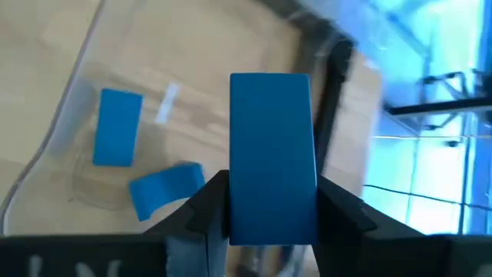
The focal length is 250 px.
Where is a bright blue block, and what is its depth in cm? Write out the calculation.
Location: (171, 185)
Endpoints: (133, 201), (204, 178)
Size in the image = √((204 − 133)² + (201 − 178)²) = 75 px
Physical size ≈ 6.2 cm
Distance = focal length × physical size / size in the image = 250 × 6.2 / 75 = 20.7 cm
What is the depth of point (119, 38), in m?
0.217
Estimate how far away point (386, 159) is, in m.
1.466
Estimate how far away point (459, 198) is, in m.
1.840
